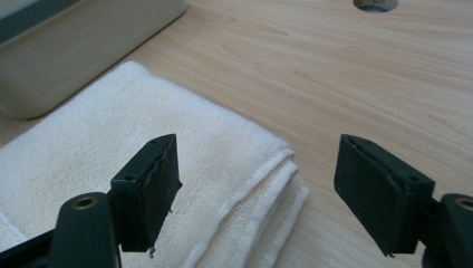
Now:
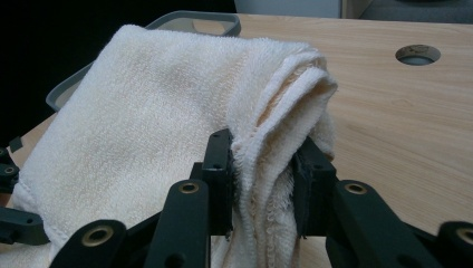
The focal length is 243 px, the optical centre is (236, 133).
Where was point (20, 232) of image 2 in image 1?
moved
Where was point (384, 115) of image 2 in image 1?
[334, 61]
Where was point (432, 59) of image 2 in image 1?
[389, 8]
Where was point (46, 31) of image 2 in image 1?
out of view
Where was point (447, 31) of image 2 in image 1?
out of view
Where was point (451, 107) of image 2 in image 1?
[403, 56]
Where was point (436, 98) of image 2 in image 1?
[390, 47]
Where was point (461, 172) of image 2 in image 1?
[407, 122]
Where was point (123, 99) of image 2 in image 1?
moved
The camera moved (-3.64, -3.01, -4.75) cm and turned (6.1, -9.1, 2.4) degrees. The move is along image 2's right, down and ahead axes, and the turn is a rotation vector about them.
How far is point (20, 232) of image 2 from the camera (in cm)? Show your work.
In image 1: it moved, so can't triangulate
Depth by eye ≈ 14.1 cm
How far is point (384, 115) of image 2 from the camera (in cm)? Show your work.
In image 1: (334, 61)
Lens distortion: small
Corrected for the turn = (334, 61) rotated by (-6.1, 9.1, -2.4) degrees = (376, 79)
Shift in y = 79 - 115 = -36 px
Pixels from centre = 79 - 133 = -54 px
Depth = (focal length × move down - pixels from centre × move ahead) / shift = (243 × (-3.01) - (-54) × (-4.75)) / (-36) = (-731.43 - 256.5) / (-36) = -987.93 / (-36) = 27.4 cm
